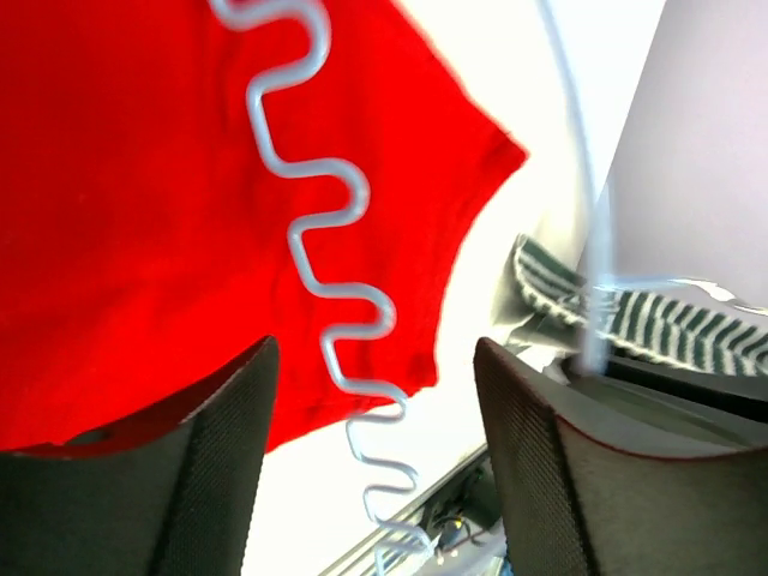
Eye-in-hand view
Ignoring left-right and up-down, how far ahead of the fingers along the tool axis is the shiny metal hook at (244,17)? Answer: Estimated 0.09 metres.
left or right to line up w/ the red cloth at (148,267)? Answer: Looks like left.
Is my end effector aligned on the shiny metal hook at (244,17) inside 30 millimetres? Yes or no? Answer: No
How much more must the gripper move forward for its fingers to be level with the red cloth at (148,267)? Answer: 0.03 metres along the approach axis.
